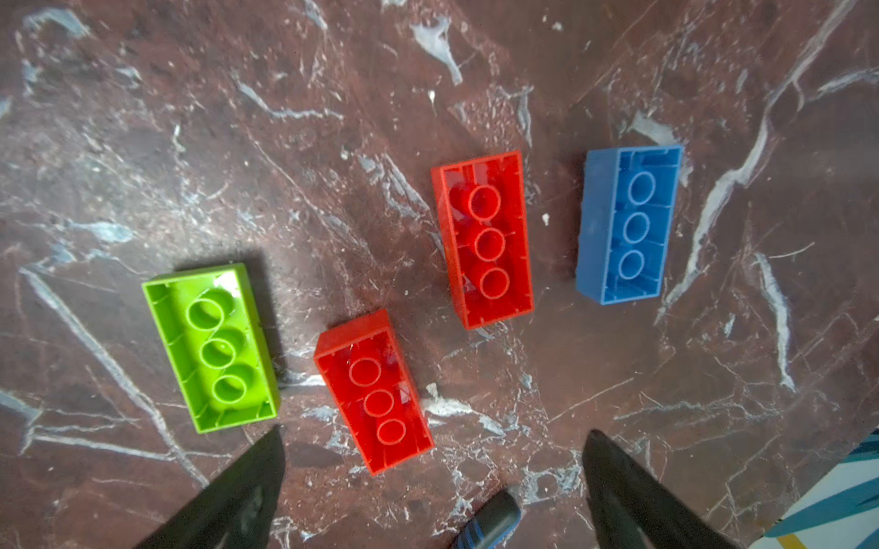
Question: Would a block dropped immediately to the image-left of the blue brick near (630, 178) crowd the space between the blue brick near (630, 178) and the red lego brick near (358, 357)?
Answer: Yes

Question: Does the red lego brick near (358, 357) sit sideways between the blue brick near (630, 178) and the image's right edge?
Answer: No

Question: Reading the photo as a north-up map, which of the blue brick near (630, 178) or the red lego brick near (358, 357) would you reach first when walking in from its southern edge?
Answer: The red lego brick

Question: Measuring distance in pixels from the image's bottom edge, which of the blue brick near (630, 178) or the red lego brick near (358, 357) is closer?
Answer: The red lego brick

